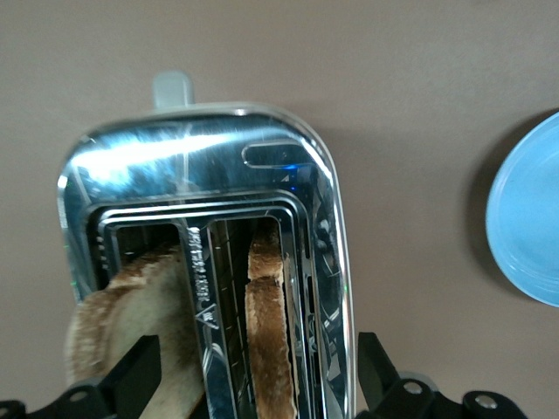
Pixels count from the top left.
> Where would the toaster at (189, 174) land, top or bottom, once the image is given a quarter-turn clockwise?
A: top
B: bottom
A
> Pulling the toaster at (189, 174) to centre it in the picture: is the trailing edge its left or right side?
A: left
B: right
A
